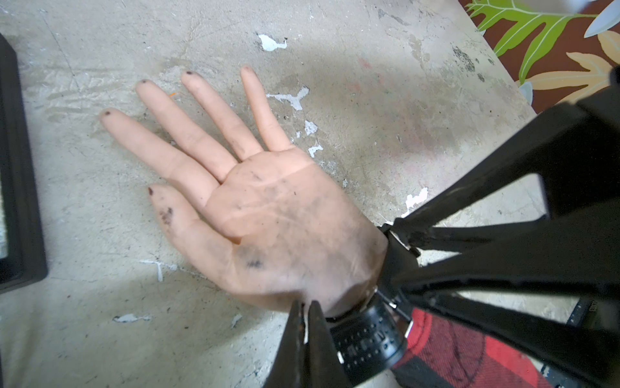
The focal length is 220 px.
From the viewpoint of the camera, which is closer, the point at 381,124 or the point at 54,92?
the point at 54,92

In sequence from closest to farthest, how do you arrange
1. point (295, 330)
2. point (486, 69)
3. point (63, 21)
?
point (295, 330), point (63, 21), point (486, 69)

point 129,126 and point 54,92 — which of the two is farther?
point 54,92

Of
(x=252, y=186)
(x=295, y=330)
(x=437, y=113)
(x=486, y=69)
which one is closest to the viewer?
(x=295, y=330)

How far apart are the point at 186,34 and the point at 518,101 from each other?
0.59 meters

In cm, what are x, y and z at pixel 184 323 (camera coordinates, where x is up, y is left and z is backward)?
(-7.0, 7.0, -12.3)

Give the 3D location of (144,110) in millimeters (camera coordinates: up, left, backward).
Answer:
(54, 117, -155)

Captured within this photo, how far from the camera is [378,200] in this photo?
208mm

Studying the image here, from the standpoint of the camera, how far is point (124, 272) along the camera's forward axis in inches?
4.75

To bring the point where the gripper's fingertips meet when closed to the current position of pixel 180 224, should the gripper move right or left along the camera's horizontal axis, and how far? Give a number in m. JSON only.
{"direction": "left", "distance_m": 0.057}

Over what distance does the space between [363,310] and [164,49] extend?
8.98 inches

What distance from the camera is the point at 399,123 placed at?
263 millimetres

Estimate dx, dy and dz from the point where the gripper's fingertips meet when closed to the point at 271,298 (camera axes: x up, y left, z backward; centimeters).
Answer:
(0.5, 1.6, -0.3)

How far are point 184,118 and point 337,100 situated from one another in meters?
0.16

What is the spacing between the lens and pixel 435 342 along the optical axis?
0.352 ft

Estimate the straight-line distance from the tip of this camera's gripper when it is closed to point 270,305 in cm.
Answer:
1.8

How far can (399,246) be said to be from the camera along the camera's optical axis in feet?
0.43

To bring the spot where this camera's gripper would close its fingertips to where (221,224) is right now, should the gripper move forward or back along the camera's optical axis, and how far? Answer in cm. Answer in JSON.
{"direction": "forward", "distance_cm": 2.0}

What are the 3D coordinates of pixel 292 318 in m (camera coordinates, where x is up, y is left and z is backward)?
(-0.045, 0.006, -0.082)

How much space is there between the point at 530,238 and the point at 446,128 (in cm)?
28.5

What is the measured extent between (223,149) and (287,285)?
0.08 metres

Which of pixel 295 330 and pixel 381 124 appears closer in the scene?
pixel 295 330

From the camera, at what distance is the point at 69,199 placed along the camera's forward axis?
12.3 centimetres

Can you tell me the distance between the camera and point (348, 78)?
256 millimetres

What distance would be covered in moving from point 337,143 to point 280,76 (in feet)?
0.28

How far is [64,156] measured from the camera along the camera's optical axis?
0.13 metres

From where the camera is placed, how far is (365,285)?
0.370ft
